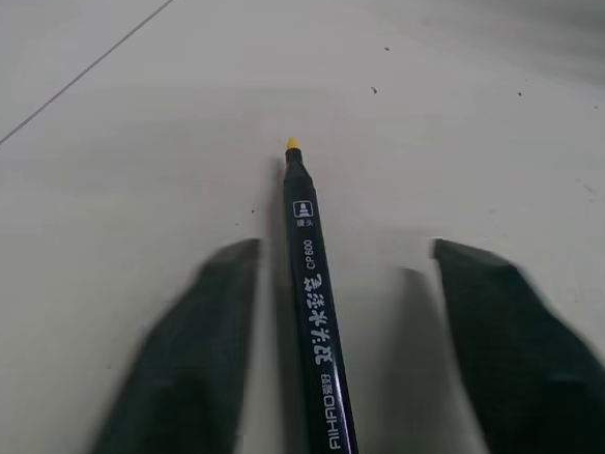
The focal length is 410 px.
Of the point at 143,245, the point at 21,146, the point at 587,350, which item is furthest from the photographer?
the point at 21,146

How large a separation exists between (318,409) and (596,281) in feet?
0.258

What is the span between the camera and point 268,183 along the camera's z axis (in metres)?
0.123

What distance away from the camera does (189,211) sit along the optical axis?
4.59 inches

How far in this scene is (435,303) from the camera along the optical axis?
3.94 inches

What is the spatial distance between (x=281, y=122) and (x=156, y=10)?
99 millimetres

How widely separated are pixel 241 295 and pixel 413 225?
0.052 m

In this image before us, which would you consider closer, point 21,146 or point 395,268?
point 395,268

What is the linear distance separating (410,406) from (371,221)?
49mm

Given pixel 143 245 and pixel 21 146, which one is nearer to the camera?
pixel 143 245

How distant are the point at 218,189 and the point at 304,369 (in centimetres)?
6.0

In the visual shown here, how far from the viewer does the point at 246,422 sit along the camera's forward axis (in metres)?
0.084

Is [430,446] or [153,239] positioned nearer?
[430,446]

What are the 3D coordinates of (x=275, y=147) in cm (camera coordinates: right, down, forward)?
(-0.9, -2.6, 13.2)

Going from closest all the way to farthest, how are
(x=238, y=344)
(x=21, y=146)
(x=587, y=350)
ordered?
(x=587, y=350) → (x=238, y=344) → (x=21, y=146)

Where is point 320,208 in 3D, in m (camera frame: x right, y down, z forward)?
(0.005, -0.005, 0.118)

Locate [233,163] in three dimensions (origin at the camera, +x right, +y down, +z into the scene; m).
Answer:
(-0.021, -0.020, 0.128)

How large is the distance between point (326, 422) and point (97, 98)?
5.27 inches

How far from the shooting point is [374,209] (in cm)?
11.7

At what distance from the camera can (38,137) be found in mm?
136

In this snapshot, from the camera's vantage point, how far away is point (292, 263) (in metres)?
0.099

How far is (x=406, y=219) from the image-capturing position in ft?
0.376

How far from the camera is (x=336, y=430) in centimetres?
7.9
